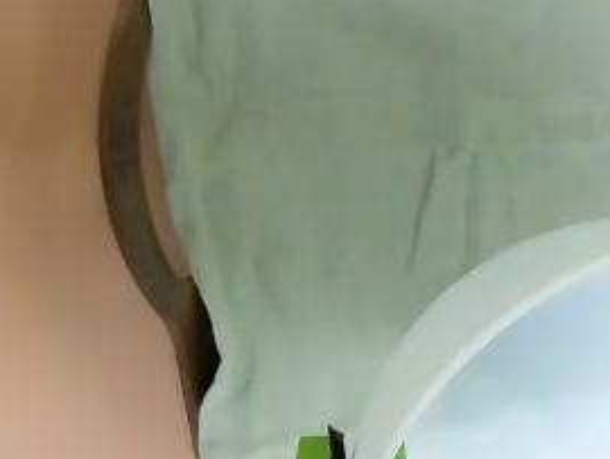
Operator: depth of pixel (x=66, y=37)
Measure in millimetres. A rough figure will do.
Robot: approximately 259 millimeters
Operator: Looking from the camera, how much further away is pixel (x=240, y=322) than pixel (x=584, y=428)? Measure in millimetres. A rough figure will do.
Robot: approximately 120 millimeters
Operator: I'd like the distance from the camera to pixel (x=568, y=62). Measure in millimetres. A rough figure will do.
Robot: approximately 262 millimeters
